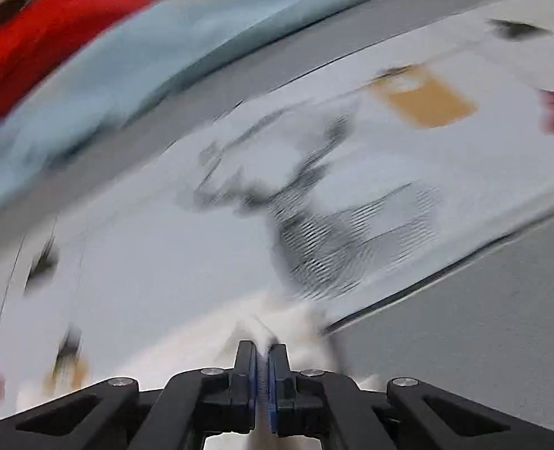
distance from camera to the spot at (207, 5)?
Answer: Somewhere near 601 millimetres.
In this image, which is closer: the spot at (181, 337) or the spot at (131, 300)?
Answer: The nearer one is the spot at (181, 337).
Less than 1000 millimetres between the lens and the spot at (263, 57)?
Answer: yep
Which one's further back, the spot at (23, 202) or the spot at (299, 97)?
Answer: The spot at (23, 202) is the more distant one.
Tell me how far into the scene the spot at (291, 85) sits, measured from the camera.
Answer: Close to 474 millimetres.
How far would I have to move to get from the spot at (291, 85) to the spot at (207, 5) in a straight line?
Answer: I get 259 millimetres.
